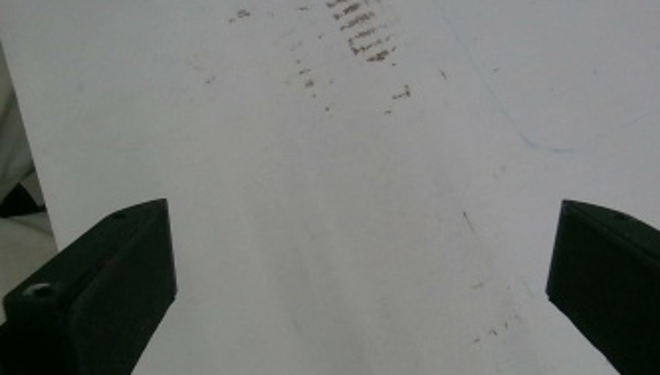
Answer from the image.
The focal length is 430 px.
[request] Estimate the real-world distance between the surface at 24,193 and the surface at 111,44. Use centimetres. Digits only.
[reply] 26.6
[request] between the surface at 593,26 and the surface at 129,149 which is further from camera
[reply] surface at 593,26
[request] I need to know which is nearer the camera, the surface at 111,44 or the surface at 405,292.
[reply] surface at 405,292
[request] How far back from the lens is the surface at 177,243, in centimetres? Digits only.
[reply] 25.8
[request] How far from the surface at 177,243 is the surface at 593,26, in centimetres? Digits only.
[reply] 34.0
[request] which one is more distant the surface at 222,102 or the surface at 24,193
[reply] surface at 24,193
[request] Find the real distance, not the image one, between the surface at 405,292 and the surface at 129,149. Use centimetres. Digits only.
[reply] 19.5
